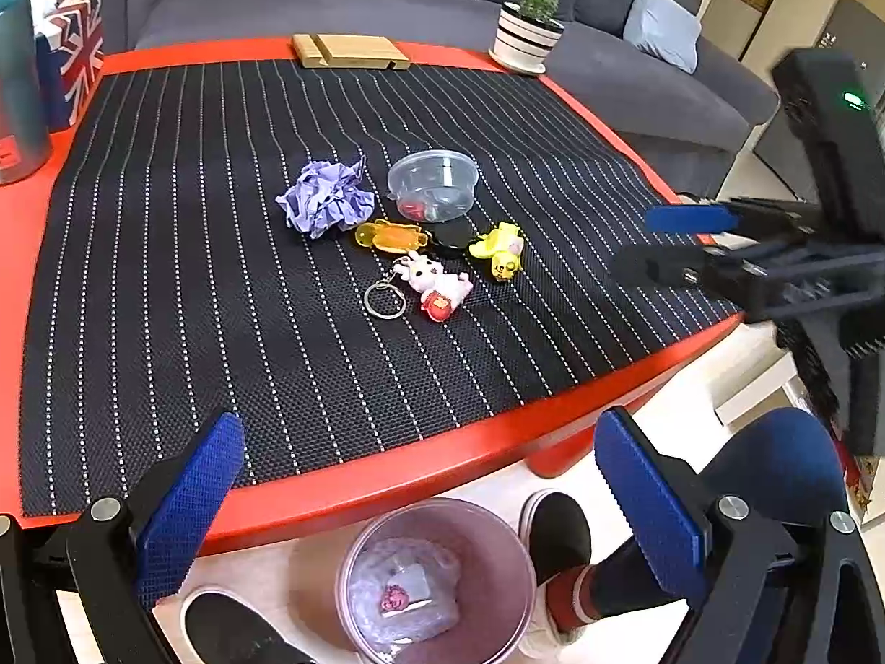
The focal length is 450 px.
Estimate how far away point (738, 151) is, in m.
1.427
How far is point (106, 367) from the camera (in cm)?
18.1
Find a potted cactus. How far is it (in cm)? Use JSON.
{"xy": [528, 31], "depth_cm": 51.9}
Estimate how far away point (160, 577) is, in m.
0.061
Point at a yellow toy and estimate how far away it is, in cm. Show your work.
Location: (504, 246)
Edges: (487, 233), (520, 267)
Apparent span = sqrt((520 - 487)**2 + (267 - 233)**2) = 47 px
True span ~ 3.0 cm
Depth = focal length * true span / apparent span = 450 * 3.0 / 47 = 28.7 cm
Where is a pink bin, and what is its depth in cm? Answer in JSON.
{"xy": [496, 582], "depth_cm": 45.3}
